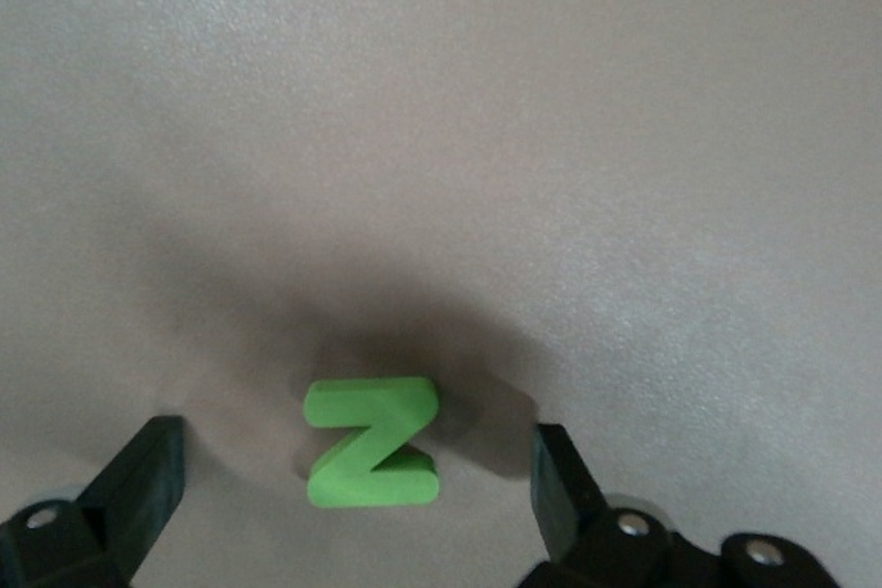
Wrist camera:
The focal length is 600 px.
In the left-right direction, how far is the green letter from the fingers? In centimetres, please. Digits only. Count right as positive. 0.3
